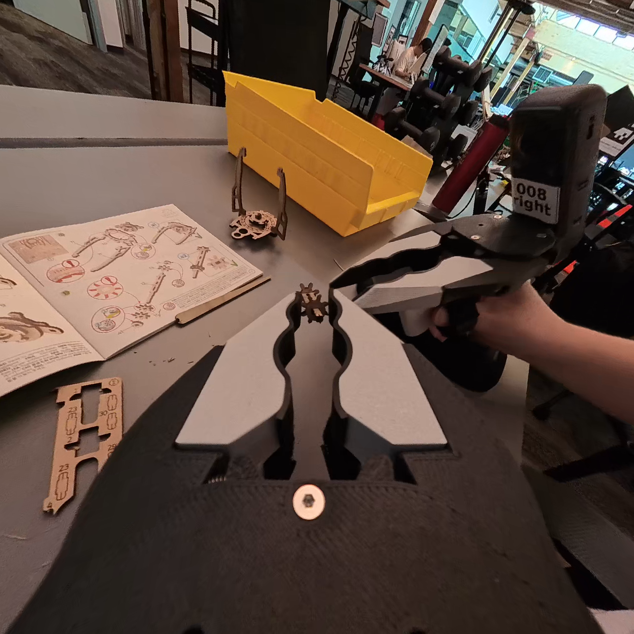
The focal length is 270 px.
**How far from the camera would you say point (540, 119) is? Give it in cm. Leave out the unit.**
15.8

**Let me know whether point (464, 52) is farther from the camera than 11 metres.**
No

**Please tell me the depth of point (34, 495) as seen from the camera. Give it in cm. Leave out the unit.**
12.7

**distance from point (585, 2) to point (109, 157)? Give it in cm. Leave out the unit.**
736.0

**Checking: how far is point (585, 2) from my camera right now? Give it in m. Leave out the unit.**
4.062

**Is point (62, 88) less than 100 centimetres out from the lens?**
No

